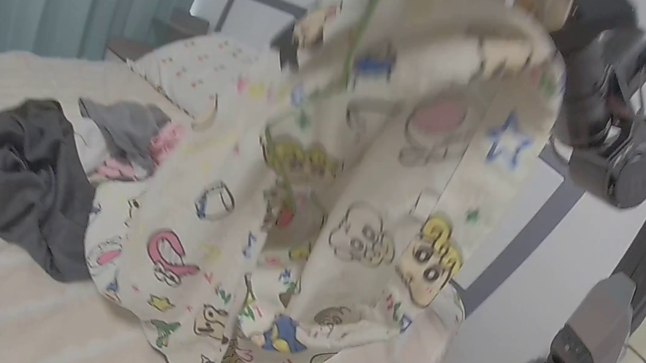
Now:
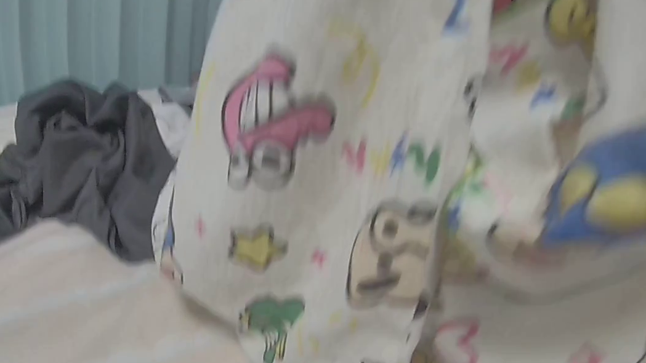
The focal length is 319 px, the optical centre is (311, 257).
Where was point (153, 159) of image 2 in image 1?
[75, 194]
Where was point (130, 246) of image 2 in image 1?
[63, 270]
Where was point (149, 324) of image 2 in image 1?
[82, 330]
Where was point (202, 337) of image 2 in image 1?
[115, 340]
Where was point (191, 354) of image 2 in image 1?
[109, 351]
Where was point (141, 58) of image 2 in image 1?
[63, 16]
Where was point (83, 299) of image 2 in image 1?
[35, 311]
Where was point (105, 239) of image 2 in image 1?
[42, 262]
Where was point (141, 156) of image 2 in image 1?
[68, 196]
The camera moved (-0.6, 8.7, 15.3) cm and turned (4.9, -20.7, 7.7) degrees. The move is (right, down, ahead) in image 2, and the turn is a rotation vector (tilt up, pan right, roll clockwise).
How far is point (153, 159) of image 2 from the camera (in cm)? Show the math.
Same point in image 1: (75, 194)
Lens distortion: too large to triangulate
Depth by eye ≈ 29.7 cm
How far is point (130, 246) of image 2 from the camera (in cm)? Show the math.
Same point in image 1: (63, 270)
Lens distortion: too large to triangulate
Depth by eye ≈ 24.2 cm
